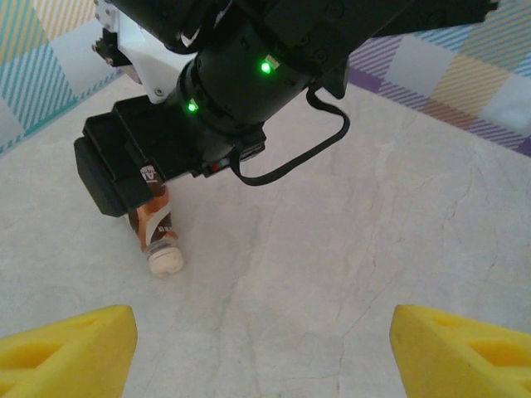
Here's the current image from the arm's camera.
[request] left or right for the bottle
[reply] left
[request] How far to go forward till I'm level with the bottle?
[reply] 21.7 cm
